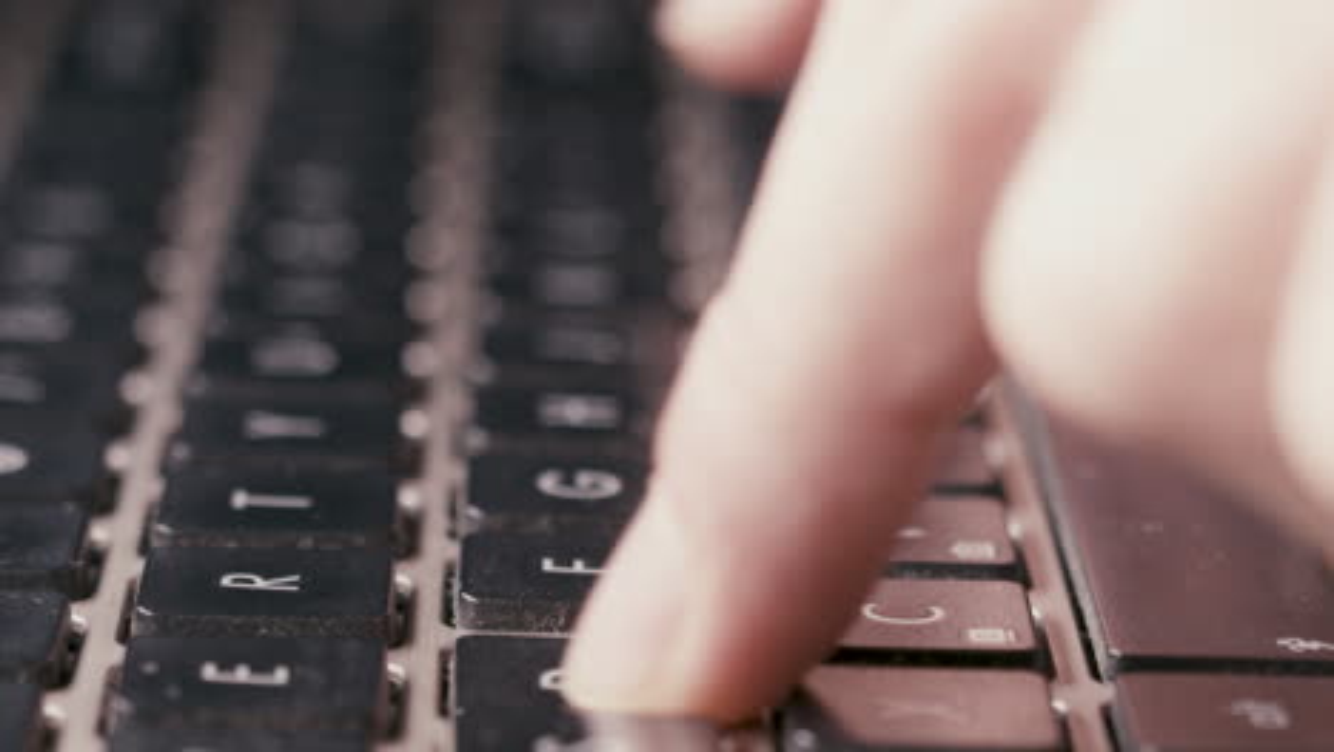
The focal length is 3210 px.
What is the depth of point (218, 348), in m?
0.229
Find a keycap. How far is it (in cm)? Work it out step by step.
Location: (252, 685)
Edges: (118, 685), (386, 685)
Size in the image = 386 - 118 = 268 px
True size ≈ 1.5 cm
Depth = focal length * true size / size in the image = 3210 * 1.5 / 268 = 18.0 cm
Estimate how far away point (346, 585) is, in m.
0.192
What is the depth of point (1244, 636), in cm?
18.8
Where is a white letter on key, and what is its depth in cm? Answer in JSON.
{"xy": [243, 676], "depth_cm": 18.1}
